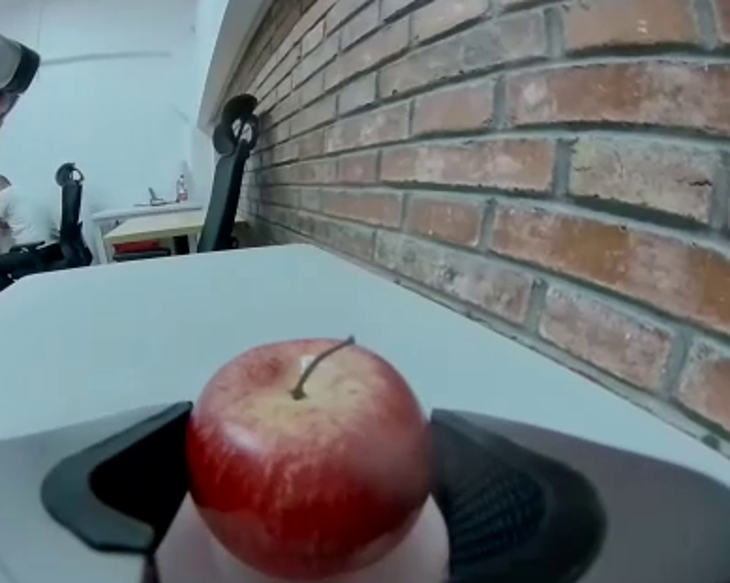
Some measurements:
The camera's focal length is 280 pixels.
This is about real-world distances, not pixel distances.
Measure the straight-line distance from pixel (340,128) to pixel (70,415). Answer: ~527 millimeters
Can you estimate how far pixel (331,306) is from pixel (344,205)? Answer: ~235 millimeters
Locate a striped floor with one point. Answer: The camera can't see the striped floor from here.
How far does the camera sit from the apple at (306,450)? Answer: ~56 millimeters
